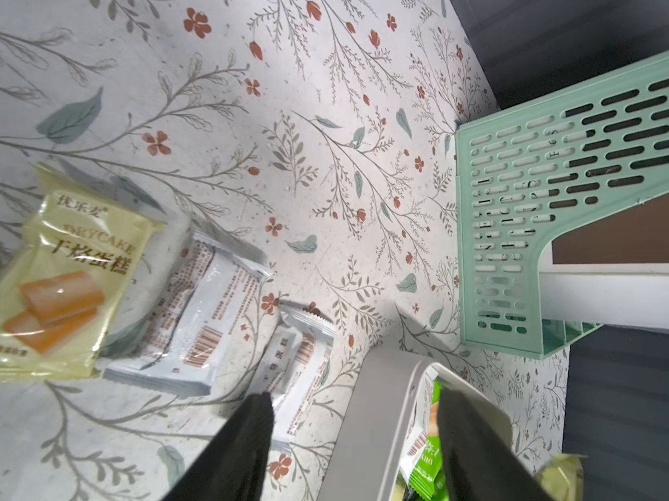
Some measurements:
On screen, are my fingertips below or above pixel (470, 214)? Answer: below
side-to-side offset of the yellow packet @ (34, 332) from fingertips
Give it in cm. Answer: left 12.9 cm
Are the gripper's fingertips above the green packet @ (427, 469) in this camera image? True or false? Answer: true
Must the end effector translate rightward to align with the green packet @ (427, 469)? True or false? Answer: true
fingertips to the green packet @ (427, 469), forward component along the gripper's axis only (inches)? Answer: 3.5 in
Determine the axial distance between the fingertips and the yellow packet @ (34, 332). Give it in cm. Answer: 3.3 cm
